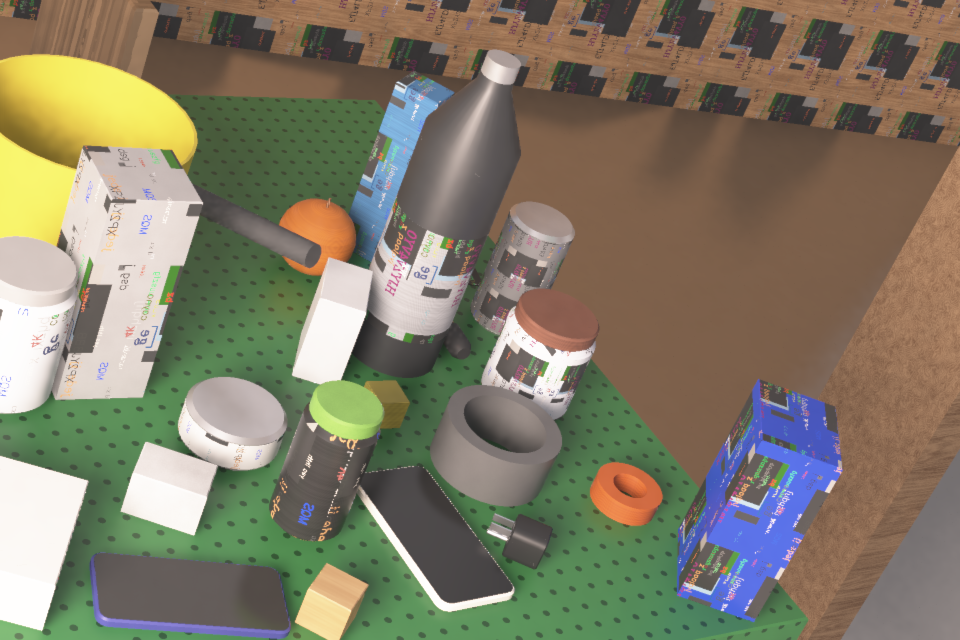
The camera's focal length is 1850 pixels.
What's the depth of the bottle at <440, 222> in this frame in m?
1.59 metres.
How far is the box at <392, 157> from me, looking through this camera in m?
1.77 metres.
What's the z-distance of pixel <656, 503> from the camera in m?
1.62 metres.
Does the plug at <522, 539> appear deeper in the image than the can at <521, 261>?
No.
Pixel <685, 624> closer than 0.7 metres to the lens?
No.
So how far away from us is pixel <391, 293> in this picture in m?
1.64 metres.
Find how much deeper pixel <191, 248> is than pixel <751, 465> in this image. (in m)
0.25 metres.
